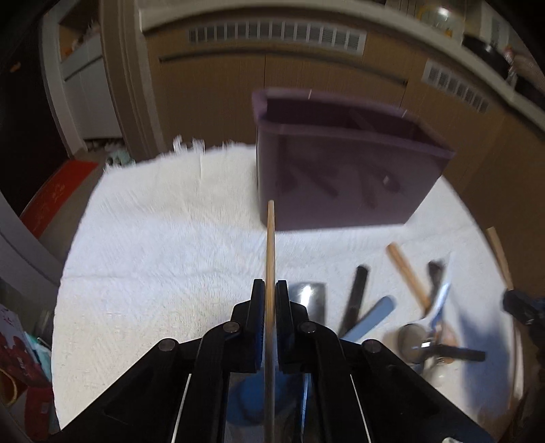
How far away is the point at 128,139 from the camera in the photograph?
2.421 ft

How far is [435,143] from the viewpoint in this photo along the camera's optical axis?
0.508 feet

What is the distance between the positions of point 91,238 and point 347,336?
0.918 ft

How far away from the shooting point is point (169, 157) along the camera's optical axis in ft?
0.86

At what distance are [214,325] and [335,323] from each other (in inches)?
3.67

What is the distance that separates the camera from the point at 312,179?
15.0 cm

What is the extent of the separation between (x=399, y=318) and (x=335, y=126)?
19.4 centimetres

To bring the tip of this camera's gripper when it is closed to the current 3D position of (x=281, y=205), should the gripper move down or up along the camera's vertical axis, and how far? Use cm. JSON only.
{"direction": "up", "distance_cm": 5.6}

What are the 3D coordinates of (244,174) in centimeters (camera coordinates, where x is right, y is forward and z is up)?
(-3.3, 24.5, 6.8)

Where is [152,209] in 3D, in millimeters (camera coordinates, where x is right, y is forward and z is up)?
(-133, 207, 25)

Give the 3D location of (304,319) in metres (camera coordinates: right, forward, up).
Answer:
(0.015, 0.089, -0.039)

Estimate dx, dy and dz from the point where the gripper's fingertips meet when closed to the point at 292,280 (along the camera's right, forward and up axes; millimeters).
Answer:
(17, 39, -6)

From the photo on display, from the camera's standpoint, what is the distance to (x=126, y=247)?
0.579 ft

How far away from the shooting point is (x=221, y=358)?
6.4 cm

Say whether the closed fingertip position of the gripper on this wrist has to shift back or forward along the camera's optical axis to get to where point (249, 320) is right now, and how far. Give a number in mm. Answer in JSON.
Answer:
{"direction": "back", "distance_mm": 42}

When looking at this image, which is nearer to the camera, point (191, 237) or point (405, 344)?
point (405, 344)

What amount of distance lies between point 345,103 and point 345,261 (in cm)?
15.4

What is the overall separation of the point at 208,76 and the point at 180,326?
786mm

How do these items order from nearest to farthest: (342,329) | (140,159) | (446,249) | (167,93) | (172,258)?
(342,329) → (172,258) → (446,249) → (167,93) → (140,159)

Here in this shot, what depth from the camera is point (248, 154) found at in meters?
0.27

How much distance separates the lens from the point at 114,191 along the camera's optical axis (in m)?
0.22

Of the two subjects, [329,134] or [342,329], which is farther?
[342,329]

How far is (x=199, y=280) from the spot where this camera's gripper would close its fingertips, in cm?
6.9

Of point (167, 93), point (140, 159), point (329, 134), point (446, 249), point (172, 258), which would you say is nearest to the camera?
point (329, 134)

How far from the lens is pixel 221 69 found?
1.801 feet

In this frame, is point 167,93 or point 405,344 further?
point 167,93

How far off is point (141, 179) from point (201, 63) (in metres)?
0.61
